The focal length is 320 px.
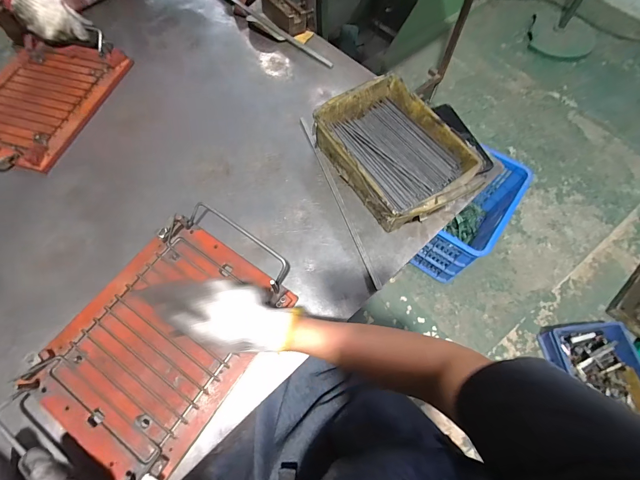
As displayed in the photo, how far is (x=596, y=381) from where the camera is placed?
1.021m

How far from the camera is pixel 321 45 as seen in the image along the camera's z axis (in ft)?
2.368

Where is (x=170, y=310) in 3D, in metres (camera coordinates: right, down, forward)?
(-0.156, 0.074, 0.333)

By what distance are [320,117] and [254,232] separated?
0.222 metres

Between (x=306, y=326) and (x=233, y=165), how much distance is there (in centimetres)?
35.7

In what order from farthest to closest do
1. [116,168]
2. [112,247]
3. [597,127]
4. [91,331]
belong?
1. [597,127]
2. [116,168]
3. [112,247]
4. [91,331]

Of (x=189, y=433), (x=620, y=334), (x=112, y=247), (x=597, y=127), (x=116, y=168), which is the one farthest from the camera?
(x=597, y=127)

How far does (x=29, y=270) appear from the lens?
0.491m

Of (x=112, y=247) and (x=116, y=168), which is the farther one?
(x=116, y=168)

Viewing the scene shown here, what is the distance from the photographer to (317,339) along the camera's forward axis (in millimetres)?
347

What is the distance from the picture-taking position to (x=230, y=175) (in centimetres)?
57.4

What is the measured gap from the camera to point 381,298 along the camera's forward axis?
1181mm

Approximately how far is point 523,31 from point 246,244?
7.655 feet

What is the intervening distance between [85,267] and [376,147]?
1.679 ft

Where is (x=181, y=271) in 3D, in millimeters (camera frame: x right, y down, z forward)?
(-209, 48, 482)

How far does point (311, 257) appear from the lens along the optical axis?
511mm

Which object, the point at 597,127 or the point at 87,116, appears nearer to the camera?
the point at 87,116

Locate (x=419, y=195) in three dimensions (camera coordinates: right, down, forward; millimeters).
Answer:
(160, -72, 512)

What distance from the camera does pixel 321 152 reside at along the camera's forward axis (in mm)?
586

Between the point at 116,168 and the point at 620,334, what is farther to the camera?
the point at 620,334

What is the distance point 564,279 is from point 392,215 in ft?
3.719

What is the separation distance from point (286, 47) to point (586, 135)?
157.5 cm

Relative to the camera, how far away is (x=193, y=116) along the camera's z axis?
2.058 feet
